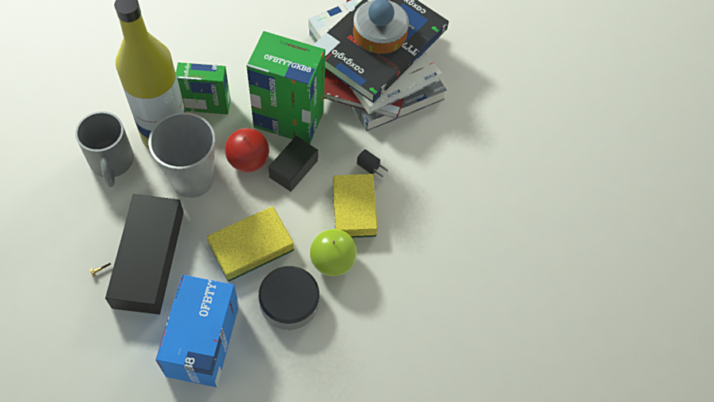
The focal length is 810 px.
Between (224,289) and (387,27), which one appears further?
(387,27)

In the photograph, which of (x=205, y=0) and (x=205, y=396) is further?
(x=205, y=0)

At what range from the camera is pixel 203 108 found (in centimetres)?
127.6

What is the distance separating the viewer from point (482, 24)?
1398 millimetres

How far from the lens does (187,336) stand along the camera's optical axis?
1.03 m

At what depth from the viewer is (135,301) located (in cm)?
109.4

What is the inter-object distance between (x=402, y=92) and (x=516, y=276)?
33.2cm

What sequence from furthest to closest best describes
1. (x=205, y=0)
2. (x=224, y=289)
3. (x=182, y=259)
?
(x=205, y=0)
(x=182, y=259)
(x=224, y=289)

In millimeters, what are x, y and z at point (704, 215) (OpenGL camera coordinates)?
(537, -23, -1248)

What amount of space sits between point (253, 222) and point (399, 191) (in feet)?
0.76

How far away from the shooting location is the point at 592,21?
1.41 metres

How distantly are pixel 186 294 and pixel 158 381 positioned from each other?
0.13 m

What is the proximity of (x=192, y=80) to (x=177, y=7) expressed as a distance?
0.24 metres

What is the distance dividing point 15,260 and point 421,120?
25.53 inches

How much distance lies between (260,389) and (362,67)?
1.652 feet

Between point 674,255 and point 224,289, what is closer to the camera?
point 224,289

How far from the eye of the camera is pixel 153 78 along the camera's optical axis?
1084 mm

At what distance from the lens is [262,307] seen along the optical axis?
1.11m

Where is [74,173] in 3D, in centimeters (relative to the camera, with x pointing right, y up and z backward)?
(-42.9, 4.2, -122.6)

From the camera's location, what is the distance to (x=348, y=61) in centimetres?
124.5

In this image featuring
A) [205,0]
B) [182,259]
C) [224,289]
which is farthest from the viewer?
[205,0]

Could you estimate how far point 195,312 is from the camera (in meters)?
1.05

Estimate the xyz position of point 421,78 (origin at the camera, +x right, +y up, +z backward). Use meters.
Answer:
(0.100, 0.191, -1.264)
